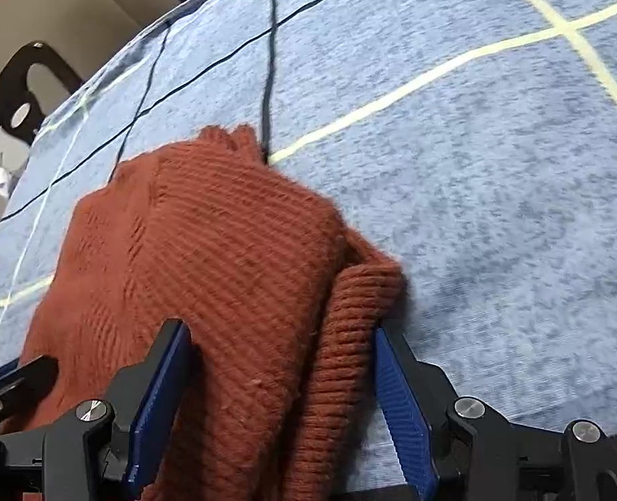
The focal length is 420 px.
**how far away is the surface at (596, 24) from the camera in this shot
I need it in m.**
0.128 m from the camera.

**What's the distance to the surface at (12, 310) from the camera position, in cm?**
Its depth is about 31.9 cm.

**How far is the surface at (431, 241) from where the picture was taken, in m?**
Close to 0.130 m.

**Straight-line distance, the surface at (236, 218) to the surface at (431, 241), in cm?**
Straight line: 6.7 cm.

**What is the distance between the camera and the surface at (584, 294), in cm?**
That's 9.4 cm.

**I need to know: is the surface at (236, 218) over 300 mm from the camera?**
No.

